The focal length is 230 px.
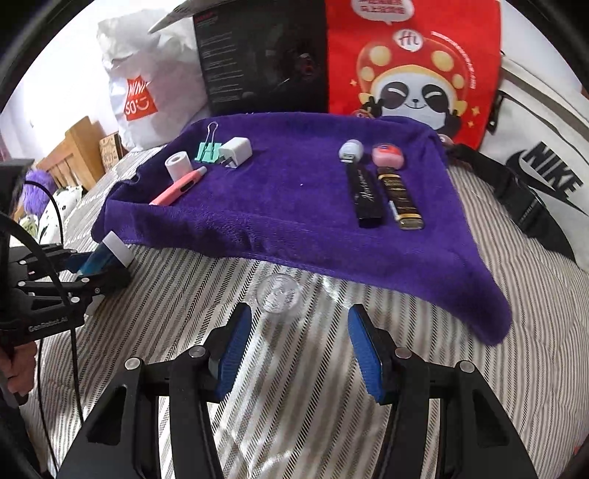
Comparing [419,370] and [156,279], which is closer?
[419,370]

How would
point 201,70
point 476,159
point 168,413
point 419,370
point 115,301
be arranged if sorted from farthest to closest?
point 201,70, point 476,159, point 115,301, point 168,413, point 419,370

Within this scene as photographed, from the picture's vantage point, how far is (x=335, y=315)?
13.3 cm

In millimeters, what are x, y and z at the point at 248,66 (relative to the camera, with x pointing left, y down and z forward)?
(76, -275, 249)

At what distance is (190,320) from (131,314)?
0.195 ft

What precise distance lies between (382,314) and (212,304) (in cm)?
11.1

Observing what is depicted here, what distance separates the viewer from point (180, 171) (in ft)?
0.720

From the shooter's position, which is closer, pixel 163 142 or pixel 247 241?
pixel 247 241

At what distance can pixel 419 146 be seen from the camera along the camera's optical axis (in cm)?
21.5

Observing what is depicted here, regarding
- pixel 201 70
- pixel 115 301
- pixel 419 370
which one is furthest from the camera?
pixel 201 70

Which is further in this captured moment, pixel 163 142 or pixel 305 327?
pixel 163 142

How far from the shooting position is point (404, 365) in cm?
6.4

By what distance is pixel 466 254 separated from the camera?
10.7 centimetres

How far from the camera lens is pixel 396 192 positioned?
0.180 m

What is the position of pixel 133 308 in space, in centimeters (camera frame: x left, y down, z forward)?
(13.3, 4.6, 14.1)

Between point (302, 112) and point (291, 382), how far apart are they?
0.292 meters

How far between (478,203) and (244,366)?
0.272m

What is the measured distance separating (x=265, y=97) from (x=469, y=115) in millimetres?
299

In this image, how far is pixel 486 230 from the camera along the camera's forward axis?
16.7 cm

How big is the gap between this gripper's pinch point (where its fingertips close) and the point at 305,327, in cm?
1.0

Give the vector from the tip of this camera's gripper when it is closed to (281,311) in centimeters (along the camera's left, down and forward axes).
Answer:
(1.3, 0.2, 0.8)

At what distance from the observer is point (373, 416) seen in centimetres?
9.3

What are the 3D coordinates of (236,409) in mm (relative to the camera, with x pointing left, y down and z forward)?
(35, 89, 100)

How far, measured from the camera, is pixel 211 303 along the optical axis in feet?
0.470

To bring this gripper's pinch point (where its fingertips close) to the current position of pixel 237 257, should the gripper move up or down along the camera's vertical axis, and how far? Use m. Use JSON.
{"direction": "up", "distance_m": 0.031}

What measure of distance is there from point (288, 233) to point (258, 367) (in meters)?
0.079

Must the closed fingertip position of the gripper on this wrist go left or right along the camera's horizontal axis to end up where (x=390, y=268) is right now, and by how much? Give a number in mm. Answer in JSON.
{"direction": "right", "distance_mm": 52}
